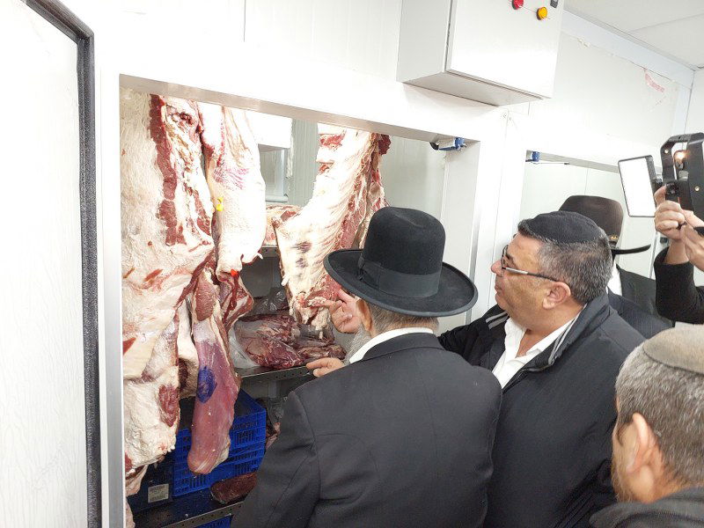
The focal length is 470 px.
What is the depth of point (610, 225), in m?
1.345
